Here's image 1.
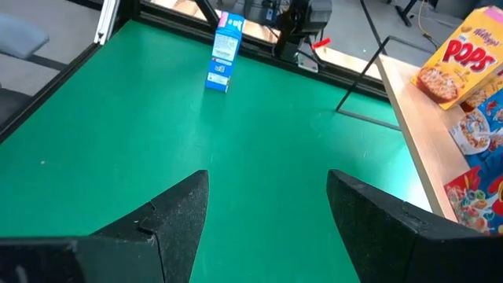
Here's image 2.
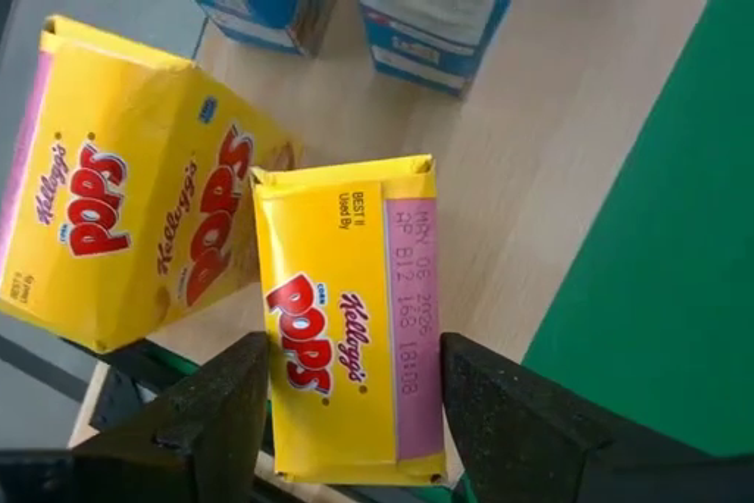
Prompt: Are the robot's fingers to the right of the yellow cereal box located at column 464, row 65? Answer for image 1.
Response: no

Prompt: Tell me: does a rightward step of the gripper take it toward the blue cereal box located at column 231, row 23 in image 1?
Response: no

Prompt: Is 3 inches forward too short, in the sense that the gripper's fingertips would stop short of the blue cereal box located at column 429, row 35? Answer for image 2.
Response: no

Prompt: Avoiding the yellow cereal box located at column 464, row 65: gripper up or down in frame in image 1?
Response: down

